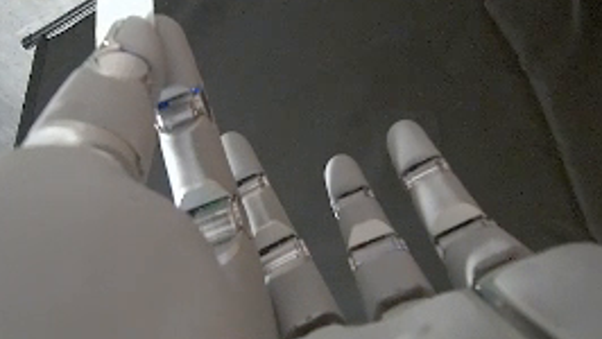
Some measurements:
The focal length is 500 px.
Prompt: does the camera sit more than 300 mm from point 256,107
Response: Yes

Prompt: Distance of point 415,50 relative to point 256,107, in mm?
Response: 200 mm

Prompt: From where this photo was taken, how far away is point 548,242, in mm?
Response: 456 mm

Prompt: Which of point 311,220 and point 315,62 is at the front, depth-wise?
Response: Point 311,220

